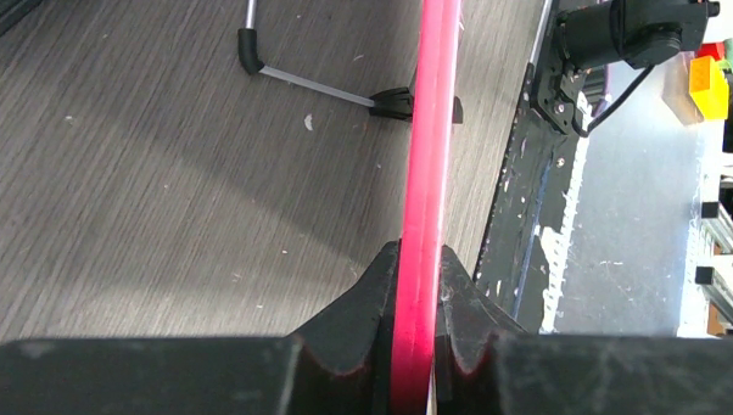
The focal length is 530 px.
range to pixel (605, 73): 60.6 centimetres.
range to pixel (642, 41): 45.0 centimetres.
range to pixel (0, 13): 22.5 centimetres.
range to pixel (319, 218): 34.2 centimetres.
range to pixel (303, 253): 33.3 centimetres.
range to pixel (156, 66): 28.0 centimetres.
